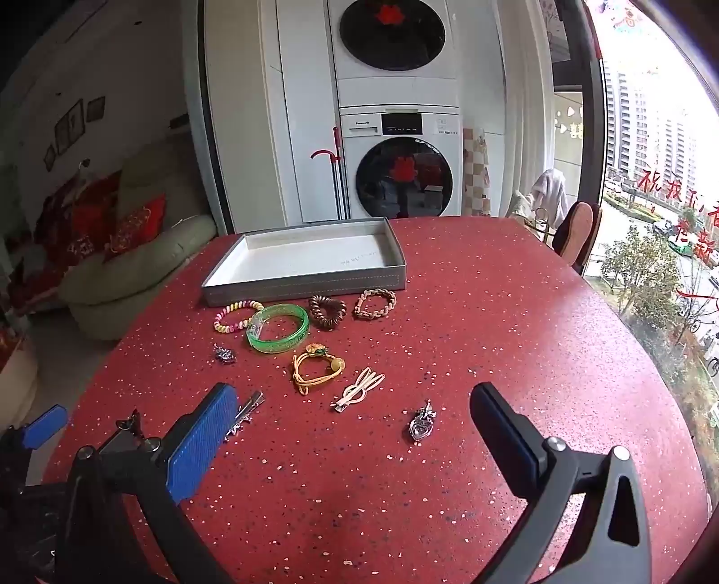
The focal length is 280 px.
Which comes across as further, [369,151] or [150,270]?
[369,151]

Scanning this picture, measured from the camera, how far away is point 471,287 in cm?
35.6

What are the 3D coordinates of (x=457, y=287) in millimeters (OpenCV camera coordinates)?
(144, -26, 360)

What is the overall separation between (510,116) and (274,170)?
1114mm

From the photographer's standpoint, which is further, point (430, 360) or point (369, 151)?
point (369, 151)

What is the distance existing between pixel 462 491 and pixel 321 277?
28.7 centimetres

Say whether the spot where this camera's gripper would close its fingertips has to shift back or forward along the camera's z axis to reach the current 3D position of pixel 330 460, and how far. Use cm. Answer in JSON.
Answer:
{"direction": "forward", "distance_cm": 5.8}

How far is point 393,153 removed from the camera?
118.9 cm

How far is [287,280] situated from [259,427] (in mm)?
196

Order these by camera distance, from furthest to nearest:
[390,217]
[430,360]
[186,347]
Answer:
1. [390,217]
2. [186,347]
3. [430,360]

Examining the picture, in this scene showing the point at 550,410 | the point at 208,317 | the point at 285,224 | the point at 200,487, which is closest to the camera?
the point at 200,487

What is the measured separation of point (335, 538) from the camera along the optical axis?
136mm

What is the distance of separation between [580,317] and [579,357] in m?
0.081

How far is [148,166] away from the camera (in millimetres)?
1226

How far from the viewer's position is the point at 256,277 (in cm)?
42.8

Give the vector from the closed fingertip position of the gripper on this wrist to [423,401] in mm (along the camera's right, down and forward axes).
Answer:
(60, 45, 95)

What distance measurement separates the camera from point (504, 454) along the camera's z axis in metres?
0.074

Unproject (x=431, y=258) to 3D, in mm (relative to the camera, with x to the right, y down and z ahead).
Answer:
(130, -79, 434)

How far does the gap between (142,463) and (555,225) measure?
1.139 meters

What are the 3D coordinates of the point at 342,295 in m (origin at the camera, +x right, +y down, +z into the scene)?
(-0.013, -0.015, 0.367)

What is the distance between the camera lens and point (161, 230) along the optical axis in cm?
124.4

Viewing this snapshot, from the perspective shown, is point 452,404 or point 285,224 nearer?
point 452,404

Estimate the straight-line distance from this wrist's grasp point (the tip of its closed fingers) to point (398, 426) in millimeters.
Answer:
104

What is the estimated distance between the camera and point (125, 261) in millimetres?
911

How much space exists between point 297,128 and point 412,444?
1.425 m

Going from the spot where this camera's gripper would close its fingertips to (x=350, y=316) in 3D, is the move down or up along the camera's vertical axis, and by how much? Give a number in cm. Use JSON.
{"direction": "up", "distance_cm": 2.6}

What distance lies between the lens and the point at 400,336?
0.294m
